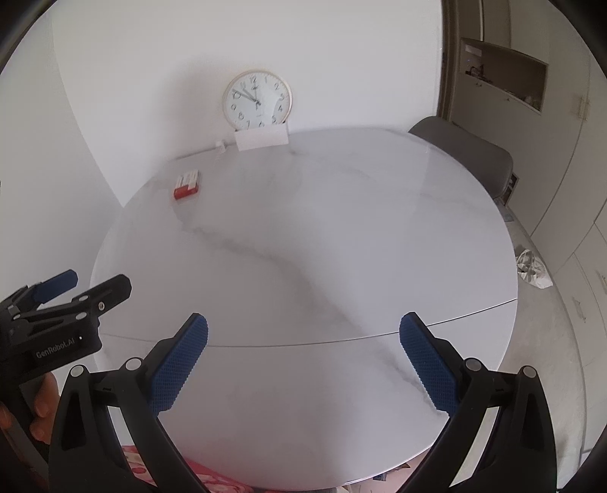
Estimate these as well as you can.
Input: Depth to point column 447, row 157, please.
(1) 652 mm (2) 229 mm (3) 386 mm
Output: 1
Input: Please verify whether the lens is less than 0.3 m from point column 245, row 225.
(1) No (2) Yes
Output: 1
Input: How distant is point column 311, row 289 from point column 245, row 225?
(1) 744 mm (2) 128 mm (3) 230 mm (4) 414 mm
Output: 3
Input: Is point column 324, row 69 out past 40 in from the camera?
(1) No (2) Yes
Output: 1
